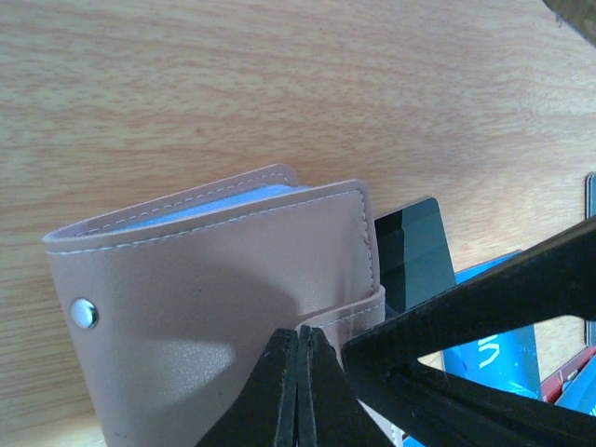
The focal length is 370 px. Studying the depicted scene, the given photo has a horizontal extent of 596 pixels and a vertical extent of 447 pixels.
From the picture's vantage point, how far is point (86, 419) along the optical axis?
0.295ft

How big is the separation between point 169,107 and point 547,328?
17.7 centimetres

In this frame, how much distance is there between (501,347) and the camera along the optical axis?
148 mm

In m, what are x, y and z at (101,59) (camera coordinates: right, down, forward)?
(-0.047, -0.039, 0.088)

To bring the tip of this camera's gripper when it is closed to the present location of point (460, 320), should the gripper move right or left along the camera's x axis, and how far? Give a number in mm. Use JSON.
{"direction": "right", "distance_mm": 33}

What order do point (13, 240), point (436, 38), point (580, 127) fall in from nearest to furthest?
point (13, 240)
point (436, 38)
point (580, 127)

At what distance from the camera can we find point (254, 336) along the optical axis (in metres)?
0.089

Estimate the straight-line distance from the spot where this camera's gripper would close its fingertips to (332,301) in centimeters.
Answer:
1.6

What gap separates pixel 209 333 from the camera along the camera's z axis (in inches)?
3.31

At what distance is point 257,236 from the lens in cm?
8.6

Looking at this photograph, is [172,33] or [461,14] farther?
[461,14]

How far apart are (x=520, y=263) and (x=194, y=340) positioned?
0.068m

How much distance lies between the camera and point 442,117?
0.131 m

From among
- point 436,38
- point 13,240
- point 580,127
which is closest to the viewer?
point 13,240

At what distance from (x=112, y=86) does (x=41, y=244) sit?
0.041 meters

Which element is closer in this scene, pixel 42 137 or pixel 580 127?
pixel 42 137

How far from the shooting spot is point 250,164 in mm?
103

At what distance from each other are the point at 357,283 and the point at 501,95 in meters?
0.100

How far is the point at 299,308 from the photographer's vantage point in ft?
0.310

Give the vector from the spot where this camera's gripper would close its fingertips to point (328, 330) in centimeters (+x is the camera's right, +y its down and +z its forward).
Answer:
(0.8, -0.4, 0.3)

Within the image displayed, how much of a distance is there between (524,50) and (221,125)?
13.0 centimetres

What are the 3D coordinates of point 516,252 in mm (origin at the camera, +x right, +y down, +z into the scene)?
(91, 13, 148)

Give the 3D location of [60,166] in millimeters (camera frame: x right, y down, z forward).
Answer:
(-55, -13, 85)

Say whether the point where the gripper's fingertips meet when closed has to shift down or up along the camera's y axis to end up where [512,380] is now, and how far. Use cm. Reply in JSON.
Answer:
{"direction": "down", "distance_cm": 3.3}

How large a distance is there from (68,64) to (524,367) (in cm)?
19.5

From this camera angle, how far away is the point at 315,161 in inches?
4.39

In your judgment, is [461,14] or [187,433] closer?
[187,433]
